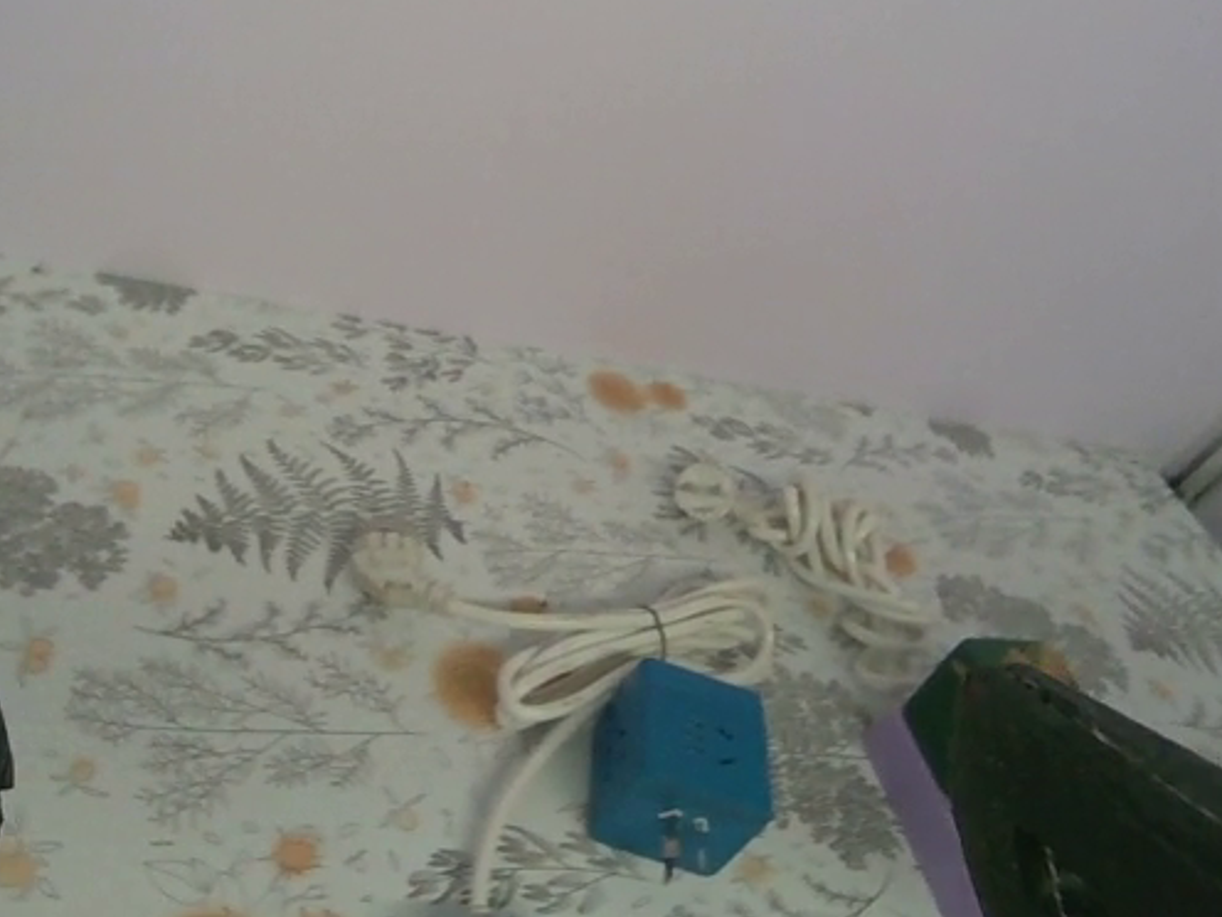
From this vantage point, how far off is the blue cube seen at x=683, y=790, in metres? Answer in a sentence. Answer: From the lens, the blue cube seen at x=683, y=790 is about 0.427 m away.
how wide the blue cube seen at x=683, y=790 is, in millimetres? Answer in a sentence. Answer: To fit around the blue cube seen at x=683, y=790, the fingers should spread 76 mm.
